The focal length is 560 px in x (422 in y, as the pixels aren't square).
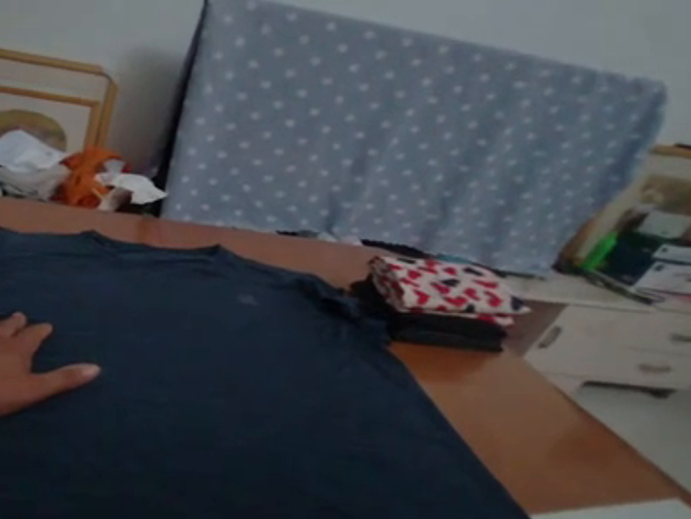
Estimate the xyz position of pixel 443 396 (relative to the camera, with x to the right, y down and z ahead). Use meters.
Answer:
(0.097, 0.200, 0.690)

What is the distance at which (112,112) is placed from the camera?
1459mm

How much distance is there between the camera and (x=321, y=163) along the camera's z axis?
156.9 centimetres

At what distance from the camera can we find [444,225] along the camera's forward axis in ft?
5.993

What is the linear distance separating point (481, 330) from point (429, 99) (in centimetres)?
103.8

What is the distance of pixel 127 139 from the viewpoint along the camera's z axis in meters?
1.440

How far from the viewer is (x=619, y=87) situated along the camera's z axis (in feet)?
5.852

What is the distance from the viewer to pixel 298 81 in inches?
55.52

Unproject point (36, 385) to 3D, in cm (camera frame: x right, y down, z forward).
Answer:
(-23.5, 13.2, 38.9)

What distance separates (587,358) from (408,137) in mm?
1194

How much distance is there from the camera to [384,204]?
1.765 m

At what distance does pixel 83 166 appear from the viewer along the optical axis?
1.353m

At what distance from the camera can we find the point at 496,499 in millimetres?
497

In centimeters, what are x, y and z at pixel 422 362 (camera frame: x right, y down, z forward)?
(8.2, 16.5, 74.5)
